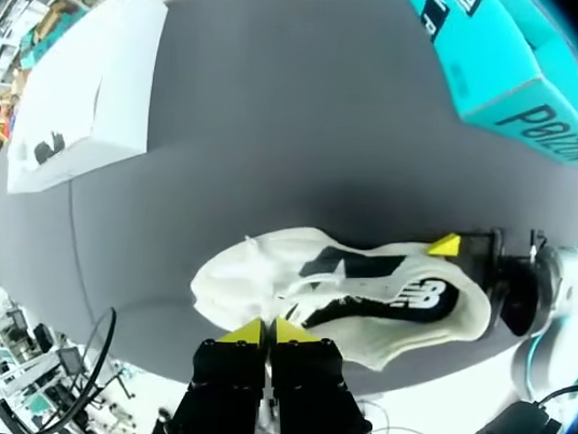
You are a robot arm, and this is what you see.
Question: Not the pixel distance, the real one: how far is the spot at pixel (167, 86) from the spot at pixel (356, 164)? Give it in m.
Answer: 0.262m

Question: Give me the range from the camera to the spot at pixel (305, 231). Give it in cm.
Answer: 23.6cm

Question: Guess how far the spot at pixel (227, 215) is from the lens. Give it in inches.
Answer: 9.7in

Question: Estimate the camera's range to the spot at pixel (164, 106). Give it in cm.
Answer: 24.0cm

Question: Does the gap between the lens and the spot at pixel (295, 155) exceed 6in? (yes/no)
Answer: yes

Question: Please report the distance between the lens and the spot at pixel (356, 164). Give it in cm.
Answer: 23.2cm

